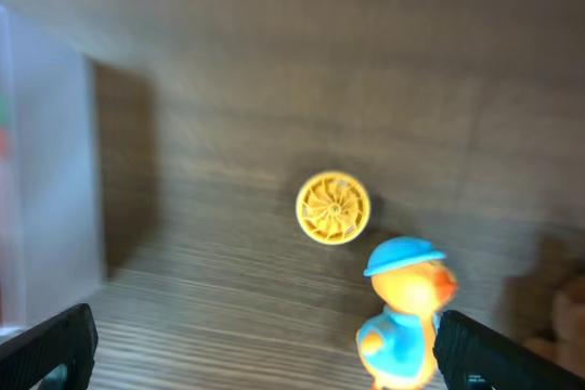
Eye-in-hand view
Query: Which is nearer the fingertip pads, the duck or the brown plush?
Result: The duck.
